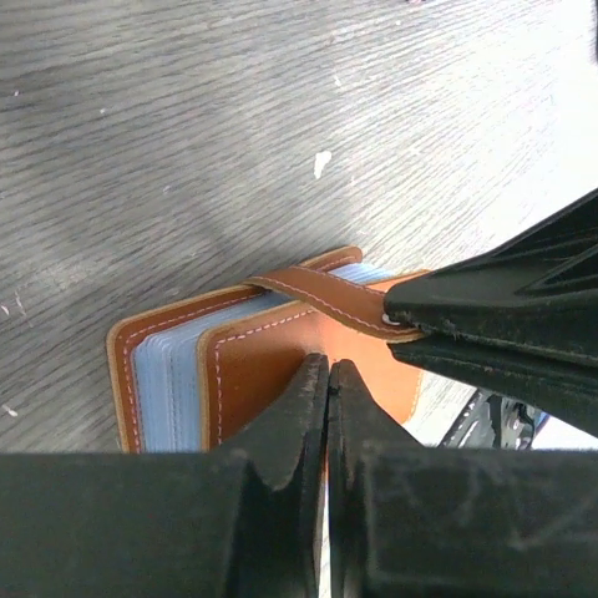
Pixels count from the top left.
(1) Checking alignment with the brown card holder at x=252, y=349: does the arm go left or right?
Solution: left
